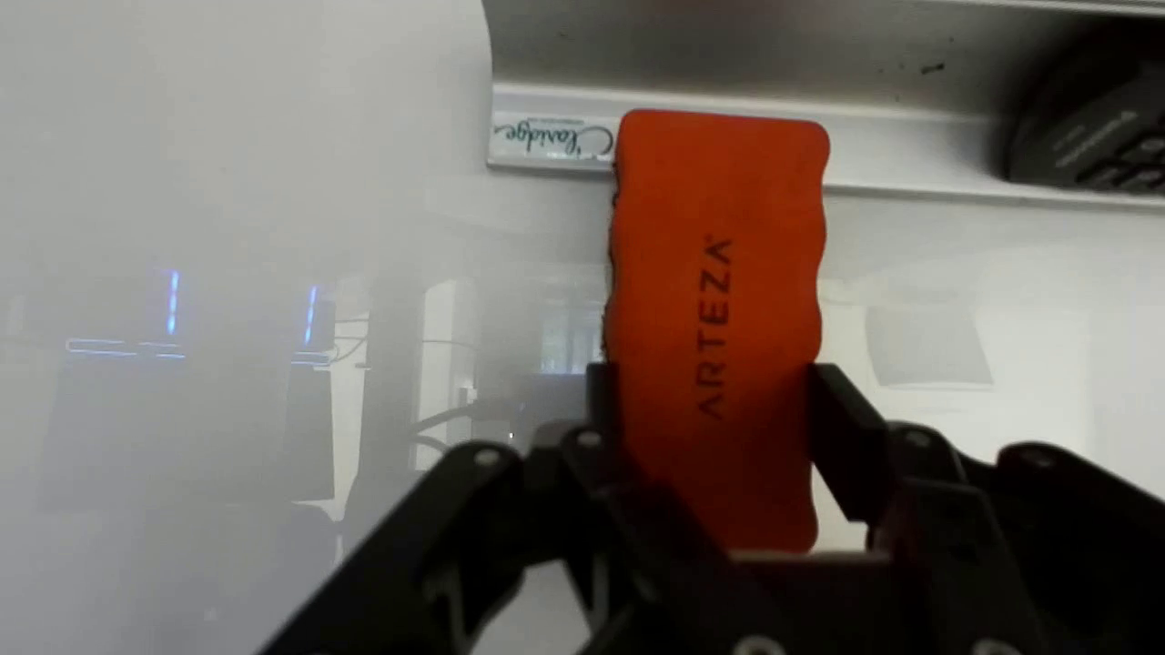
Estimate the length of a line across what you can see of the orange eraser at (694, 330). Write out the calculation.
Physical span ≈ 5.3 cm
Edges: (605, 328), (821, 334)
Span in the image = √((821 − 605)² + (334 − 328)²) = 216 px
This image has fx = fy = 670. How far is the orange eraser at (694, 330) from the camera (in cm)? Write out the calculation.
Depth = focal length × physical span ÷ span in the image = 670 × 5.3 ÷ 216 = 16.4 cm
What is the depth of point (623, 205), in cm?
16.7
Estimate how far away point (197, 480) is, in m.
0.21
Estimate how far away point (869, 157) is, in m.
0.20
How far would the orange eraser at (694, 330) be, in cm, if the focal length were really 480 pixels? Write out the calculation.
Depth = focal length × physical span ÷ span in the image = 480 × 5.3 ÷ 216 = 11.8 cm
